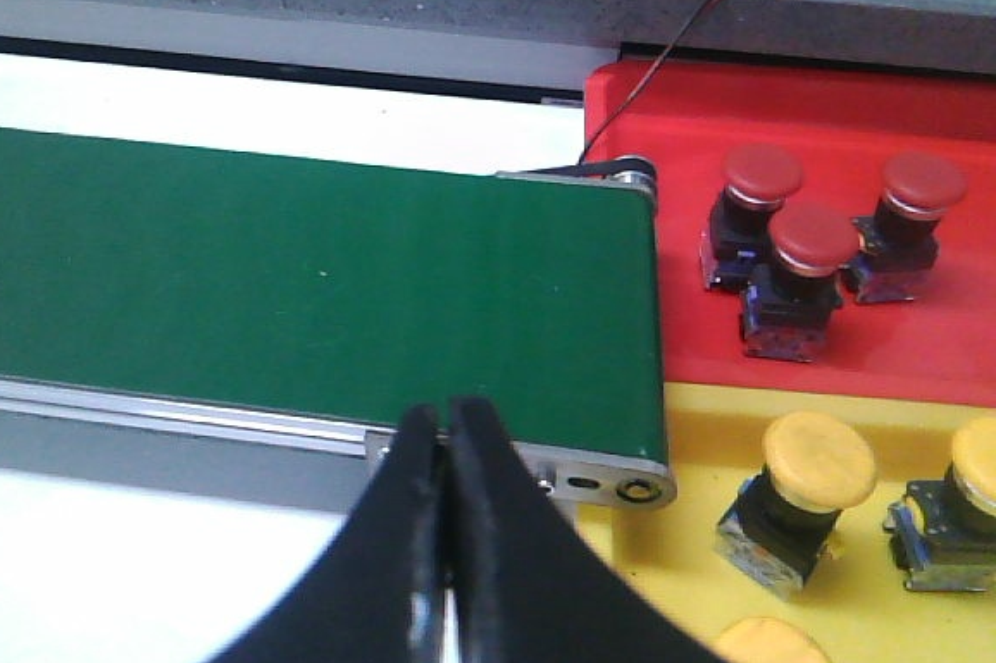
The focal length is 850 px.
Scanning this photo from top to bottom, which do you reach first, the yellow cap at (821, 464) or the red button at (814, 238)? the red button
Rotating the picture 90 degrees counterclockwise, which would sit farther left, the yellow cap at (821, 464) or the red button at (814, 238)? the red button
Swinging the camera to the right, is the yellow cap at (821, 464) lost from view later or earlier than the middle of the current shot? later
If you cut the photo vertically between the yellow button at (974, 441) and the yellow cap at (821, 464), would the yellow cap at (821, 464) be on the right-hand piece? no
Reading the objects left to right like words in a sentence, does the red button at (814, 238) come after or before the yellow button at (974, 441)? before
